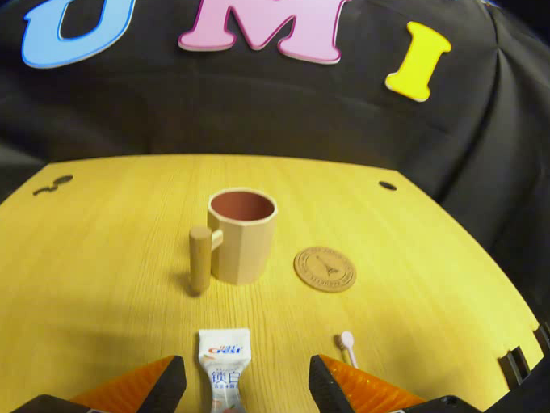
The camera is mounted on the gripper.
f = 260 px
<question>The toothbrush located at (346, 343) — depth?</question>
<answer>around 23.2 cm</answer>
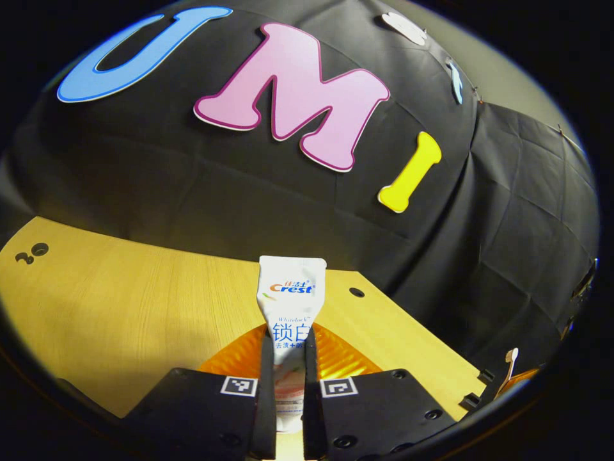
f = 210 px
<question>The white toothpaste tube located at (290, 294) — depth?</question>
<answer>around 12.4 cm</answer>
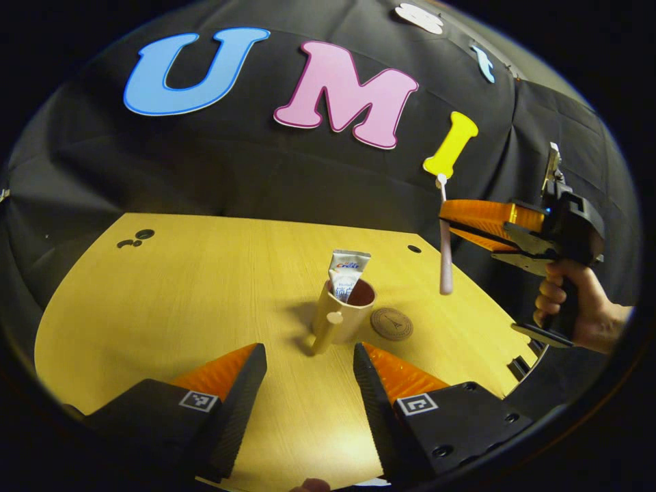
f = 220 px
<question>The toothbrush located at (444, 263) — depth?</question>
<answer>around 15.4 cm</answer>
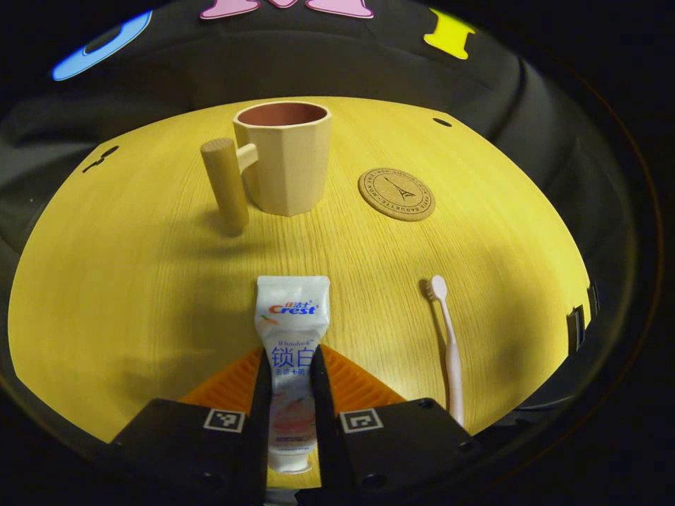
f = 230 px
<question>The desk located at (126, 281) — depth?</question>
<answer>around 14.0 cm</answer>
